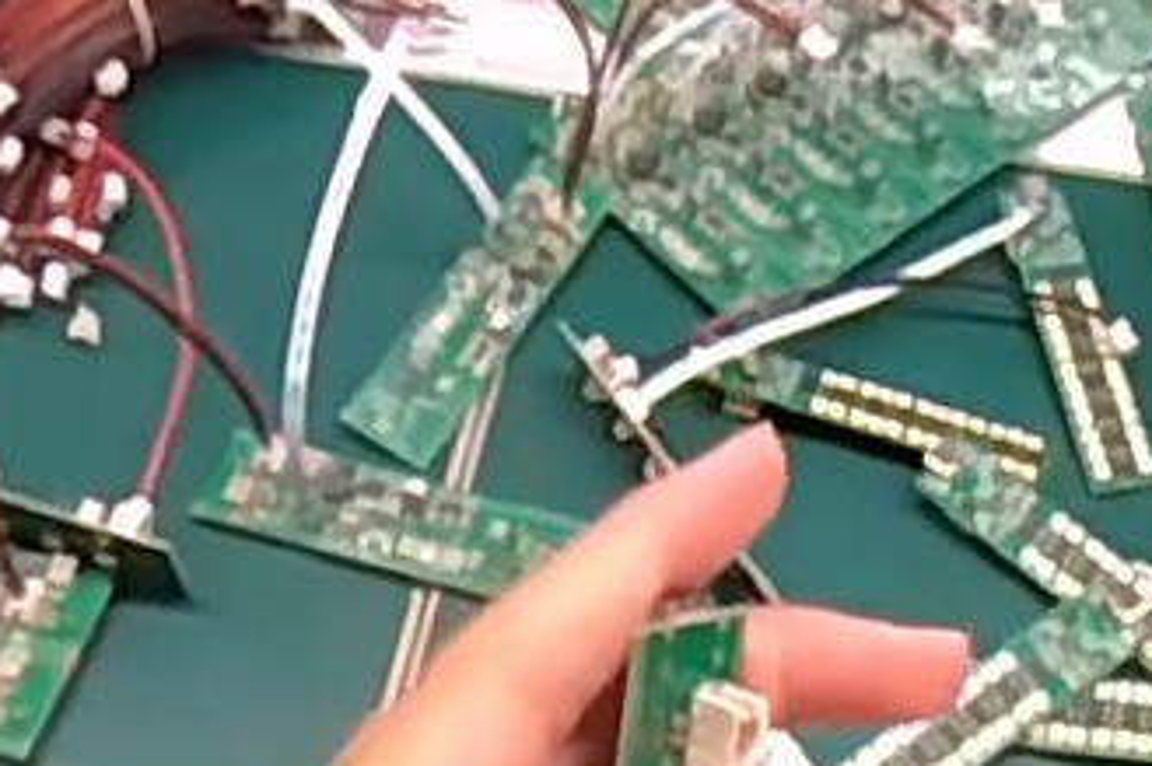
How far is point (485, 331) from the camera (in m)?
0.468
